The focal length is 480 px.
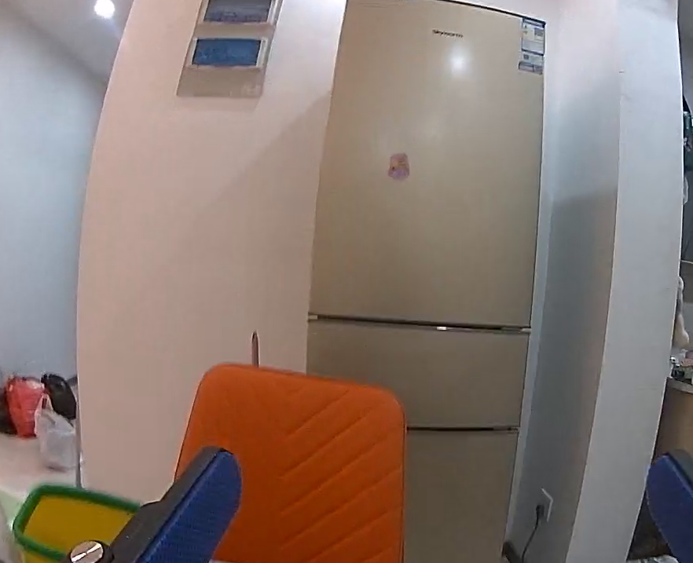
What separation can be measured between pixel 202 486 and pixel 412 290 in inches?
38.77

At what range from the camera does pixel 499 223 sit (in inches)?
41.88

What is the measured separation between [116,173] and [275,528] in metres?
1.388

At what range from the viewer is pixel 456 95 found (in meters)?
1.060

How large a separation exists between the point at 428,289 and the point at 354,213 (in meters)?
0.235

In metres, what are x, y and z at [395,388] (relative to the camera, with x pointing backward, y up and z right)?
(-1.067, -0.240, 0.108)

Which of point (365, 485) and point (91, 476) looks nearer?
point (365, 485)

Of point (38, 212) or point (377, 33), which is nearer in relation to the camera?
point (377, 33)

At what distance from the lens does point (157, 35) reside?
156.7 cm

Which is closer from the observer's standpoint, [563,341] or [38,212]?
[563,341]

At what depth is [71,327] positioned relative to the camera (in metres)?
3.156

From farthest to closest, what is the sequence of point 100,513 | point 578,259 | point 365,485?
1. point 578,259
2. point 365,485
3. point 100,513

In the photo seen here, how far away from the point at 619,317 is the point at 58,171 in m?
3.405

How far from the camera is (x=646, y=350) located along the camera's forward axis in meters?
1.135

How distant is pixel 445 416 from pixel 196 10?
1.642m

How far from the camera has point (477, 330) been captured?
3.498 ft

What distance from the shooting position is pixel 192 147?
5.151ft

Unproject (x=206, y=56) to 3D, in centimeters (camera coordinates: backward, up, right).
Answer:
(-156.4, 80.1, -53.5)

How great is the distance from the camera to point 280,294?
157.5 centimetres

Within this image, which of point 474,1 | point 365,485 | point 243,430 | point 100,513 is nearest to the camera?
point 100,513

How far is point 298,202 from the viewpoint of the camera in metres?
1.571

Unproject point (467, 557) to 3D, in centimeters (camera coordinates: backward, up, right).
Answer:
(-107.1, -71.1, 28.5)

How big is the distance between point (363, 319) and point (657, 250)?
83.4 cm
